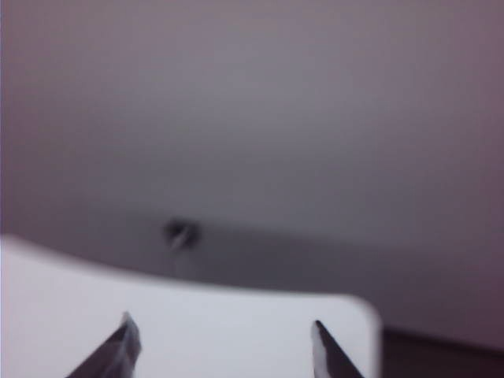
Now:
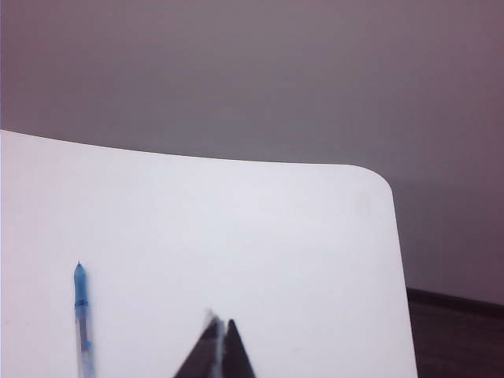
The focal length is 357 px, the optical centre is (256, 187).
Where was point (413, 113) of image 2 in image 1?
[427, 201]
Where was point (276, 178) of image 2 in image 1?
[293, 315]
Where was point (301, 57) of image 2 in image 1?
[318, 155]
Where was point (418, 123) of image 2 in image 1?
[432, 209]
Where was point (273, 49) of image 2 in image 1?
[292, 148]
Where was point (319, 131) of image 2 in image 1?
[338, 210]
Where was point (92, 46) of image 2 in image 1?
[130, 139]
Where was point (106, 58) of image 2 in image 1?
[143, 148]
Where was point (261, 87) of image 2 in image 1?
[282, 175]
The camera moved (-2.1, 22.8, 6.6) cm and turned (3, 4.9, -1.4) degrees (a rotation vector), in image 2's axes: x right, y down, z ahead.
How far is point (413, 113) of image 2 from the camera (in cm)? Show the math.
Same point in image 1: (427, 201)
Lens distortion: small
Without the rotation = (427, 201) rotated by (-3, -4.9, 1.4) degrees = (391, 223)
Disparity in y = 223 - 113 = 110 px
Pixels from centre = 223 - 187 = 36 px
Depth = (focal length * move down - pixels from centre * move ahead) / disparity = (357 * 22.8 - 36 * 6.6) / 110 = (8139.6 - 237.6) / 110 = 7902 / 110 = 71.8 cm
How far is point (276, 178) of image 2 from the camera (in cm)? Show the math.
Same point in image 1: (293, 315)
Lens distortion: small
Without the rotation = (293, 315) rotated by (-3, -4.9, 1.4) degrees = (259, 336)
Disparity in y = 336 - 178 = 158 px
Pixels from centre = 336 - 187 = 149 px
Depth = (focal length * move down - pixels from centre * move ahead) / disparity = (357 * 22.8 - 149 * 6.6) / 158 = (8139.6 - 983.4) / 158 = 7156.2 / 158 = 45.3 cm
